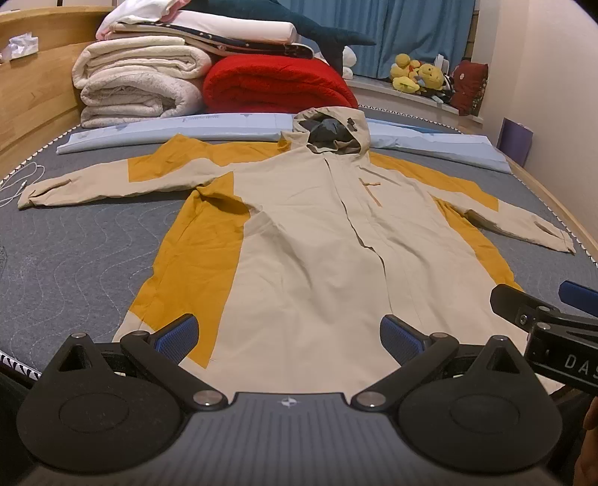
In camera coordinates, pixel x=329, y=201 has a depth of 52.7 centimeters.
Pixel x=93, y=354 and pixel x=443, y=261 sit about 45.7 centimeters from each other.
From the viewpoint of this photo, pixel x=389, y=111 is 135.2 centimeters away.
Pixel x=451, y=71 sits 154.5 centimeters from the camera.
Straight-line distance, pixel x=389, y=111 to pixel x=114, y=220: 145.6 centimeters.
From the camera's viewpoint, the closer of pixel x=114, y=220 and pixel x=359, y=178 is pixel x=114, y=220.
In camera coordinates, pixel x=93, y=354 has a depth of 6.5 centimeters.
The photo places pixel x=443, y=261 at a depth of 40.1 centimeters.
